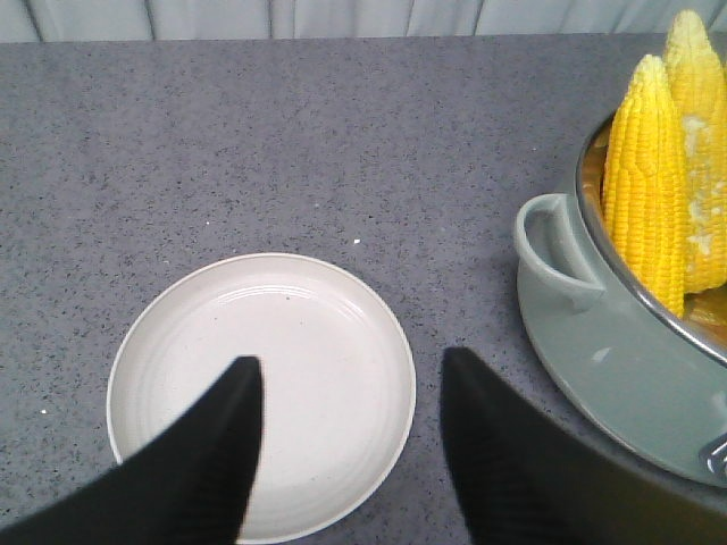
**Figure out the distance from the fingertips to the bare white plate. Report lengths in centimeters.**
28.4

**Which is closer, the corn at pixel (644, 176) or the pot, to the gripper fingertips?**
pot

